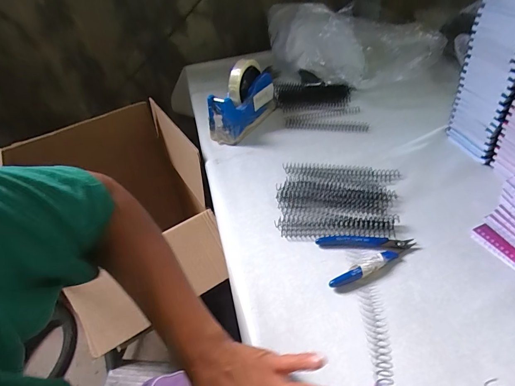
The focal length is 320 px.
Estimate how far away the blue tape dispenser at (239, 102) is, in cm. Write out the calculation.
Edge pixels: (269, 72), (211, 139)
Physical span parallel to the image plane ~ 16.8 cm
Apparent span = sqrt((269 - 211)**2 + (139 - 72)**2) = 89 px
Distance from the camera = focal length * physical span / apparent span = 320 * 16.8 / 89 = 60.4 cm
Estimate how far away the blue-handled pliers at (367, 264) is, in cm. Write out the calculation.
Edge pixels: (315, 240), (415, 244)
Physical span parallel to the image plane ~ 12.4 cm
Apparent span = sqrt((415 - 315)**2 + (244 - 240)**2) = 100 px
Distance from the camera = focal length * physical span / apparent span = 320 * 12.4 / 100 = 39.7 cm
